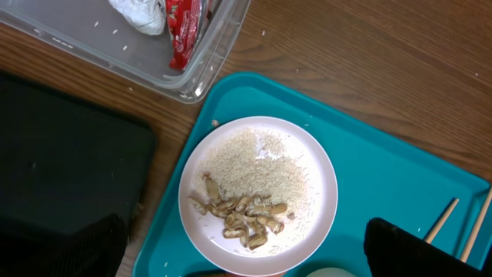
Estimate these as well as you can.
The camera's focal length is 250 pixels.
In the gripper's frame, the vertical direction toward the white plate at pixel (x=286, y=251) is down.
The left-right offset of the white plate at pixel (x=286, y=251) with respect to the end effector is 4.9 cm to the right.
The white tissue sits 25.1 cm from the gripper's fingertips.
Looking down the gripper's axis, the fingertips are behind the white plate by 14.3 cm.
